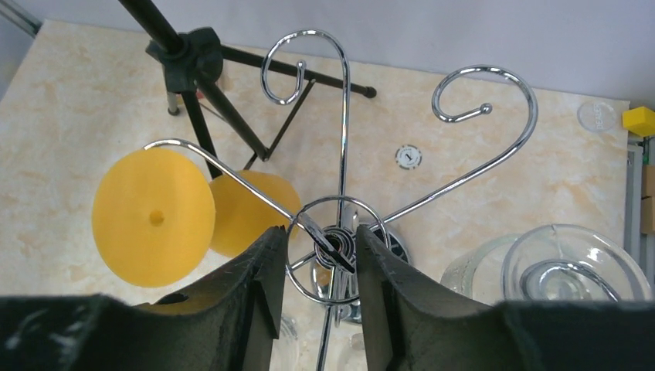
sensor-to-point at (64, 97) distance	64 centimeters
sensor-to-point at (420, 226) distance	49 centimeters
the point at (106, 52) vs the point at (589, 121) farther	the point at (106, 52)
